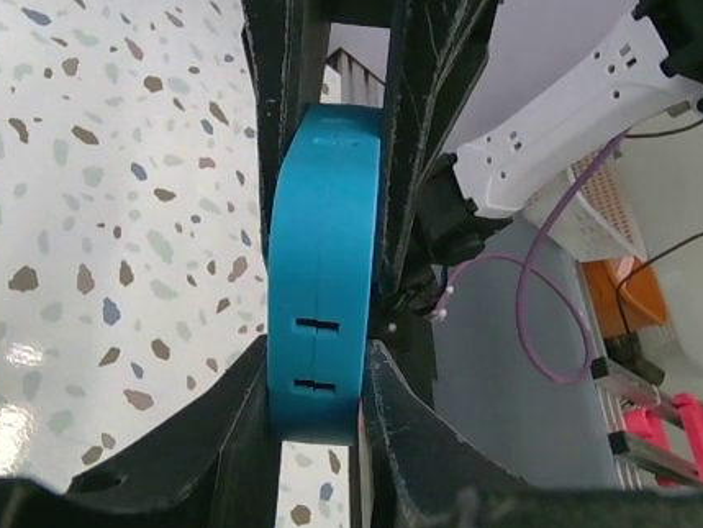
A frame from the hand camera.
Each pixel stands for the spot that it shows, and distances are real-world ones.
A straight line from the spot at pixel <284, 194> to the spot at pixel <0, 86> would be 41.1 cm long.
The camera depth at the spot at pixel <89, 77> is 48.7 cm.
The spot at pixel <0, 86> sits 42.8 cm from the camera.
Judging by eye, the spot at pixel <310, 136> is 11.5 cm from the camera.
